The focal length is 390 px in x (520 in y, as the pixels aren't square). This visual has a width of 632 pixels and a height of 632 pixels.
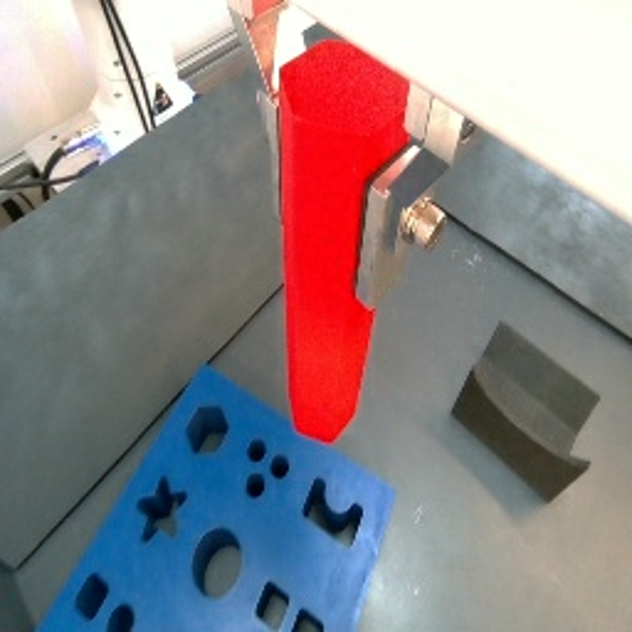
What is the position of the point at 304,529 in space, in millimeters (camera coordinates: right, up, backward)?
(-3, -143, -349)

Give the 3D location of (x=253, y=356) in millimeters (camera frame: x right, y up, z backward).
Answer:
(-71, -36, -493)

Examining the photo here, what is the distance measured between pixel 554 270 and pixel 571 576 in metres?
0.300

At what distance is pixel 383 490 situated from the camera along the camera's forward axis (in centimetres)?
36.5

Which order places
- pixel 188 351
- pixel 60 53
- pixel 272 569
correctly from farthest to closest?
pixel 60 53 → pixel 188 351 → pixel 272 569

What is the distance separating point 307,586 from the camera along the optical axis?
0.328 metres

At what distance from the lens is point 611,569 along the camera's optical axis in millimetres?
378

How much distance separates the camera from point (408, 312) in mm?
526

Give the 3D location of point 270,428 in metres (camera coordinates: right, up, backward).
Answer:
(-0.039, -0.084, -0.394)

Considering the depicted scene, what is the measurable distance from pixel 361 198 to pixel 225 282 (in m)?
0.382

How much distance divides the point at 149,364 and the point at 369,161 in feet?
1.257

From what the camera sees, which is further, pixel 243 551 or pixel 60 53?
pixel 60 53

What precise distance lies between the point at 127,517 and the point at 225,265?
24.2 centimetres

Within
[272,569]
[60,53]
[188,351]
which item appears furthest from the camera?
[60,53]

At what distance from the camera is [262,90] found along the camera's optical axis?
13.2 centimetres

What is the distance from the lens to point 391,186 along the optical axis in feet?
0.395

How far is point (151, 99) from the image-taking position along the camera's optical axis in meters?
0.547

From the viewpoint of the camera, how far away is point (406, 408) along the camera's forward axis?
1.506 ft

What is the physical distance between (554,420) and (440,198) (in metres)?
0.297

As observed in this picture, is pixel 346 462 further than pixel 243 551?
Yes

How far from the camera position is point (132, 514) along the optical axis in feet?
1.163

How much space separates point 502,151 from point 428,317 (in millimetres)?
227

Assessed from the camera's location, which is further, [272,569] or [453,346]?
[453,346]
